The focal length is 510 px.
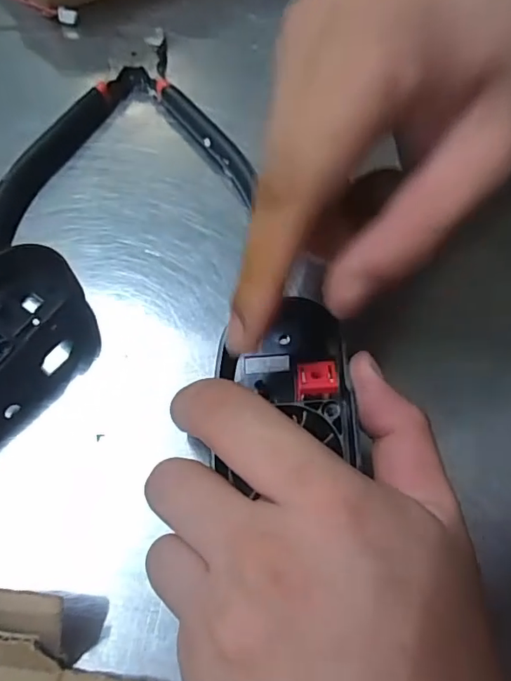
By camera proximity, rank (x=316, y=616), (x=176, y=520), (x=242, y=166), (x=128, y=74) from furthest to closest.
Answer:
(x=128, y=74)
(x=242, y=166)
(x=176, y=520)
(x=316, y=616)

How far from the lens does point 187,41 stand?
0.302 m

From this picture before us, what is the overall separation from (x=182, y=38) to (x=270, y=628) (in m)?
0.292

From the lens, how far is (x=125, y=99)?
28.3 cm

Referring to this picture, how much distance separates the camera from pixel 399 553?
0.128 meters

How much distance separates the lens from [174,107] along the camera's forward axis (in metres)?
0.272

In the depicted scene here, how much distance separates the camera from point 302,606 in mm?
117

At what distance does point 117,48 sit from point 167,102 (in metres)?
0.048

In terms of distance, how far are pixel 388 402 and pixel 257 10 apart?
0.240 metres

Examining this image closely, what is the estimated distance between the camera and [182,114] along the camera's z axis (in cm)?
26.9

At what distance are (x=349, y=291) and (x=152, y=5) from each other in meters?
0.236

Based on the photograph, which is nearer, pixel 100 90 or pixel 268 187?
pixel 268 187

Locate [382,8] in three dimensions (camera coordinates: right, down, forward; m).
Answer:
(0.031, -0.078, 0.147)

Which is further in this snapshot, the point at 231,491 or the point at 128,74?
the point at 128,74

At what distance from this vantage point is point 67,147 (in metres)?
0.264

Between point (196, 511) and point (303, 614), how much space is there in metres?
0.043

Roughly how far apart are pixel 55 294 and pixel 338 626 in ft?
0.558

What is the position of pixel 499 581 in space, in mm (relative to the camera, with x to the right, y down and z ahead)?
(125, 127, 249)

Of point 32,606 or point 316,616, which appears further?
point 32,606

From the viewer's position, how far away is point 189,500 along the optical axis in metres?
0.146

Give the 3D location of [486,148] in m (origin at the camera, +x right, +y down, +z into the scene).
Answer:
(0.064, -0.050, 0.159)

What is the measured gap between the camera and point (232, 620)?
11.8cm

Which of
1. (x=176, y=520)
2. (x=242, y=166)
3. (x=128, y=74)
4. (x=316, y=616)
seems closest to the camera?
(x=316, y=616)
